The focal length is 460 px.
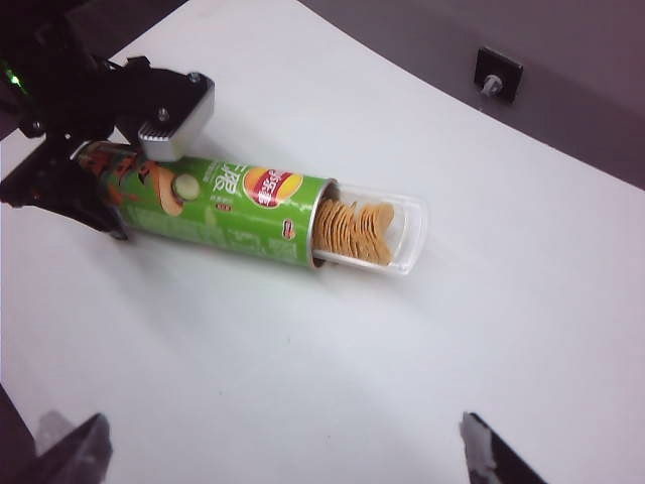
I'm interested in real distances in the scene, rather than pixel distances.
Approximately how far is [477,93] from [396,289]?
2.249 ft

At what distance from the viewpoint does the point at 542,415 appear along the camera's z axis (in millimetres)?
301

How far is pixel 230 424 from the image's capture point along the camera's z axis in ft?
1.062

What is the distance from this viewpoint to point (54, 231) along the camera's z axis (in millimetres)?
424

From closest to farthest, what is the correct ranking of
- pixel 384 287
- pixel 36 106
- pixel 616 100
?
pixel 36 106 → pixel 384 287 → pixel 616 100

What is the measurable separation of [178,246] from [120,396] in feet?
0.416

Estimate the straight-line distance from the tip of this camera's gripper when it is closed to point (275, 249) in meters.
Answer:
0.237

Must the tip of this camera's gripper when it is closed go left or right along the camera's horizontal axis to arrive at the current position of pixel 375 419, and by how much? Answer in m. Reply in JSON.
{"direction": "right", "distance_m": 0.041}

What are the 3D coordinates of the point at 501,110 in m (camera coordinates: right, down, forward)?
(0.336, -0.253, 0.895)

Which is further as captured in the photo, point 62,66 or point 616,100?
point 616,100

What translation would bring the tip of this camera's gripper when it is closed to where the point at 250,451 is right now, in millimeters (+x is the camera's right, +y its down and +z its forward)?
(-44, 106, 218)

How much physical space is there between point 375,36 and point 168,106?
829 mm

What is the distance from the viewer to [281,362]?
1.114 feet

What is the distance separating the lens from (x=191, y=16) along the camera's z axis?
545 mm

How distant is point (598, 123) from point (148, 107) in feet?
2.396

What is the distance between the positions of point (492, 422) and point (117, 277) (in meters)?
0.314

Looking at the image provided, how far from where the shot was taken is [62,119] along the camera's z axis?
0.304m

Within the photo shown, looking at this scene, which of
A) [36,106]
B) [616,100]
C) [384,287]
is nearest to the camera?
[36,106]

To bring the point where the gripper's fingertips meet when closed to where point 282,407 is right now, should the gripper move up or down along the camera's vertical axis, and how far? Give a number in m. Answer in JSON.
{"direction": "down", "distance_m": 0.081}

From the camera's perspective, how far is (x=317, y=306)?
35.6 centimetres

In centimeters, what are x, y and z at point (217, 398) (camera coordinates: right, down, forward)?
(-8.0, 11.4, 33.3)

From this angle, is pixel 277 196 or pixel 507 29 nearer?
pixel 277 196

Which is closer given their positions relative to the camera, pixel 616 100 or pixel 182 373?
pixel 182 373

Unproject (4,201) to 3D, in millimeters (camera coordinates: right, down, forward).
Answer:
(-205, -25, 290)

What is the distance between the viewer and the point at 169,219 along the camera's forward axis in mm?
349

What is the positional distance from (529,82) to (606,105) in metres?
0.132

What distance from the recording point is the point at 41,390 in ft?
1.159
